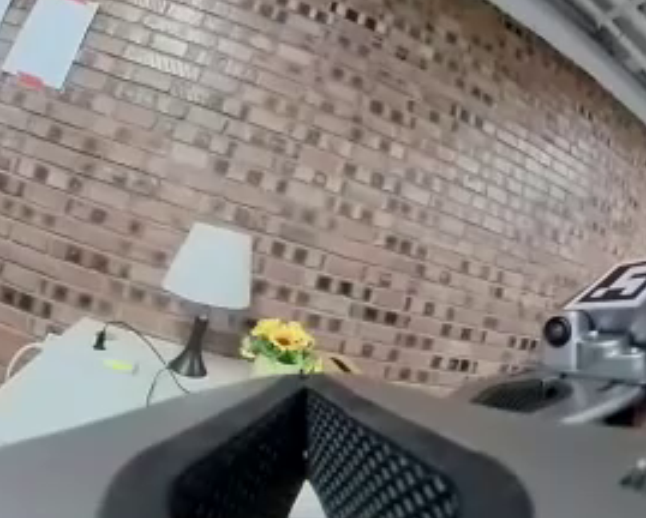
What's the distance from my viewpoint to pixel (351,243) (meters)? Number only. Answer: 1.137
Pixel (226,401) — depth (meters)? Number only. Answer: 0.096
which is deeper pixel (258,399) or the lamp @ (207,269) Answer: lamp @ (207,269)
the camera and pixel (611,39) less than 3 m apart? Answer: Yes
which one is more distant pixel (553,408) or pixel (505,197) Answer: pixel (505,197)
Please report the distance between the lens and pixel (205,181). Use meters. Number only. Answer: 0.971
Tell me the distance between pixel (553,408) and pixel (226,401). Use meters. Number only. Answer: 0.153
